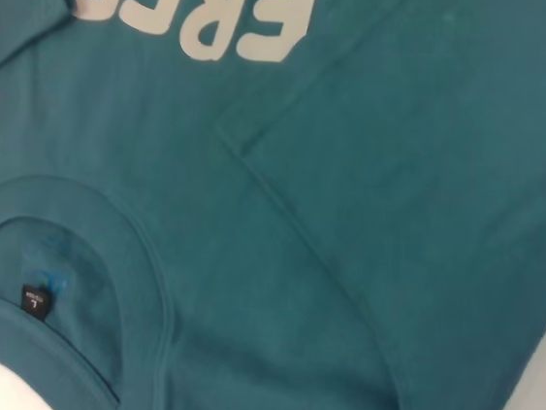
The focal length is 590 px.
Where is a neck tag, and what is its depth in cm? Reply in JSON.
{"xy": [38, 302], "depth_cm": 30.3}
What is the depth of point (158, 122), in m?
0.299
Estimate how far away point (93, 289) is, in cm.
29.3
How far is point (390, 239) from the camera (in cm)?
24.1
